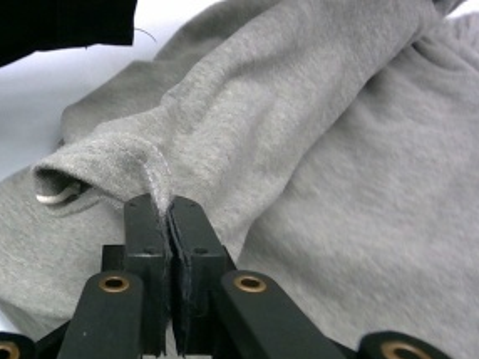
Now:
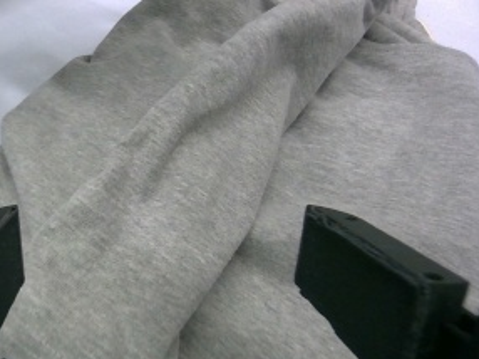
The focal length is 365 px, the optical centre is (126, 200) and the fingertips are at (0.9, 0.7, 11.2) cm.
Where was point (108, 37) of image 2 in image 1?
[167, 45]
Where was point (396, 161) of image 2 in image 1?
[448, 192]
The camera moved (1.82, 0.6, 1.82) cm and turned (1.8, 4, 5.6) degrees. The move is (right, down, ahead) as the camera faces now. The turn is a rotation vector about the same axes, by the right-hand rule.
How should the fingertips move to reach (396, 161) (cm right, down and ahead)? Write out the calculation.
Match in image 1: (448, 192)
Lens distortion: small
Corrected for the turn = (448, 192) rotated by (-1.8, -4, -5.6) degrees = (403, 175)
Shift in y = 175 - 161 = 14 px
Pixels from centre = 175 - 200 = -25 px
Depth = (focal length · move down - pixels from centre · move ahead) / shift = (365 · 0.6 - (-25) · 1.82) / 14 = (219 - (-45.5)) / 14 = 264.5 / 14 = 18.9 cm
Right of the camera = (x - centre x) · depth / focal length = (396 - 126) · 18.9 / 365 = 14.0 cm
Down from the camera = (y - centre y) · depth / focal length = (161 - 200) · 18.9 / 365 = -2.0 cm
From the fingertips = (right, down, depth) - fingertips = (14.0, -2.0, 18.9) - (0.9, 0.7, 11.2) = (13.1, -2.7, 7.7) cm
Between the fingers? no
